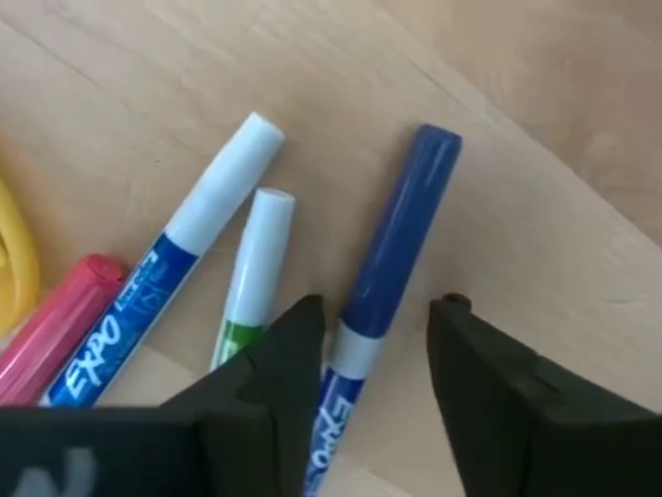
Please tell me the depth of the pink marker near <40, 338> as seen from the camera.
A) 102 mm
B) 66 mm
A

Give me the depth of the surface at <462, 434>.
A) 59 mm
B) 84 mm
B

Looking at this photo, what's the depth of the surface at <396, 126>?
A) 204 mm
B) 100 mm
B

